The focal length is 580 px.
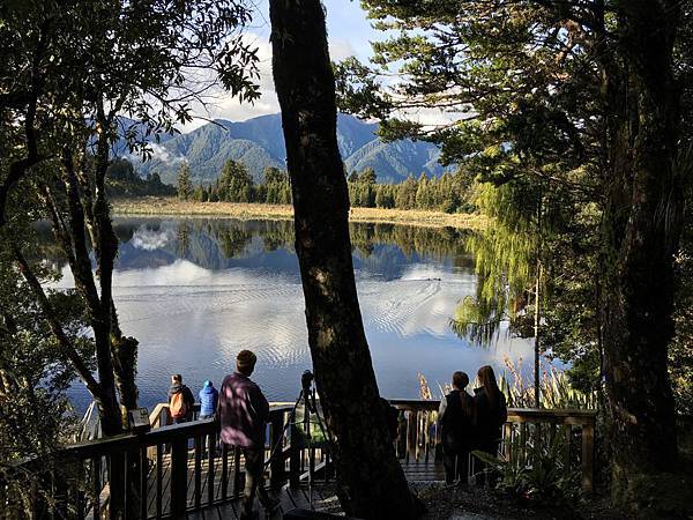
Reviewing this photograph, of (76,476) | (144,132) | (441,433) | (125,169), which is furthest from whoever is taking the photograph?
(125,169)

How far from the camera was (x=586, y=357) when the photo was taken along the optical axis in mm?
12180

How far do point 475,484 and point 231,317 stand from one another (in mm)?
22442

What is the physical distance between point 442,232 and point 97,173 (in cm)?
6736

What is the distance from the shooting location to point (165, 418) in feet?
33.6

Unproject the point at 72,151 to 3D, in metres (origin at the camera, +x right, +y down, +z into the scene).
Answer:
(-2.90, -1.14, 6.18)

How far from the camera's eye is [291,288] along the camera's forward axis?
35219mm

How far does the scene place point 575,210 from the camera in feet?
41.8

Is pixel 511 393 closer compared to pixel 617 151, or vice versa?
pixel 617 151

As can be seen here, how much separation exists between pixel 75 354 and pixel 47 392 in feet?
7.92

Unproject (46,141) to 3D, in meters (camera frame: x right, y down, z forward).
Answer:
(-2.04, -0.81, 3.98)

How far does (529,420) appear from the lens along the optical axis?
5711mm

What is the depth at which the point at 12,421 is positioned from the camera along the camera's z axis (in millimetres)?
2605

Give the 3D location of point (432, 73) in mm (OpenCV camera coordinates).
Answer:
(1217, -2637, 8266)

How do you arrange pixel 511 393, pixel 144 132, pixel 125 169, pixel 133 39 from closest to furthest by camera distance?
pixel 133 39 < pixel 144 132 < pixel 125 169 < pixel 511 393

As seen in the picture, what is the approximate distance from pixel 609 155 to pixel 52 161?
6179mm

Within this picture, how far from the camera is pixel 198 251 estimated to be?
5369cm

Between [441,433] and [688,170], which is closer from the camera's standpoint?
[688,170]

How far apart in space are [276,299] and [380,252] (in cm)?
2449

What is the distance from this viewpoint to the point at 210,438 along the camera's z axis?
4703 mm

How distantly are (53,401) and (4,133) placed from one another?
5.85 meters

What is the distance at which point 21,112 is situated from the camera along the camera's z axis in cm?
376

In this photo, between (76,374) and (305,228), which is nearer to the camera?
(305,228)
